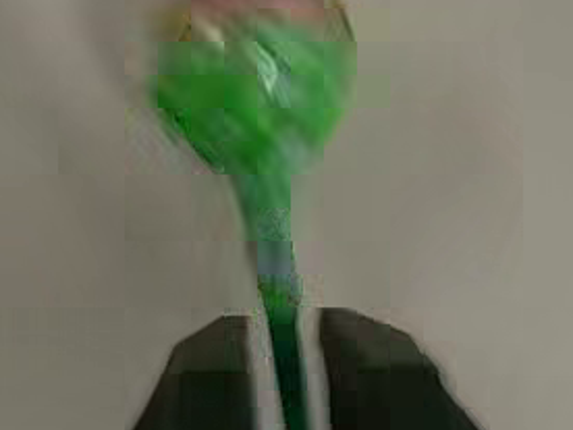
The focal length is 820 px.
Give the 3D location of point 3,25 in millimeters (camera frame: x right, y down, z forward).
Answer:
(-38, -25, 109)

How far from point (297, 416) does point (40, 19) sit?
62 millimetres

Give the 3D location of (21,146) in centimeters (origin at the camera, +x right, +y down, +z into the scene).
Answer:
(-3.5, -0.9, 10.6)

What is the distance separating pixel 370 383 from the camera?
0.249ft

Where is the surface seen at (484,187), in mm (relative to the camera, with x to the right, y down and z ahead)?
(26, -4, 111)

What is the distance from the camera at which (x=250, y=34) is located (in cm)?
8.9

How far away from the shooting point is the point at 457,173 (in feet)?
0.363

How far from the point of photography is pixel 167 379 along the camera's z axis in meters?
0.078

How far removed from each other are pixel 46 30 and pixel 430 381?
0.069 m

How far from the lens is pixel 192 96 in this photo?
0.090m

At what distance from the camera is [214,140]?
0.091 meters

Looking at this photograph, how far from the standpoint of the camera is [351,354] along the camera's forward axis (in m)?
0.081

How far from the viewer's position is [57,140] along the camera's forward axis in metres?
0.107

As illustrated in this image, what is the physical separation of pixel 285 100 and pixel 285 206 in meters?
0.013

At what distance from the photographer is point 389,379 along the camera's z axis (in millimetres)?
76

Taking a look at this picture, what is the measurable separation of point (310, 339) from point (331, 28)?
37 mm

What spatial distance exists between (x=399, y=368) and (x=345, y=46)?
0.042 metres
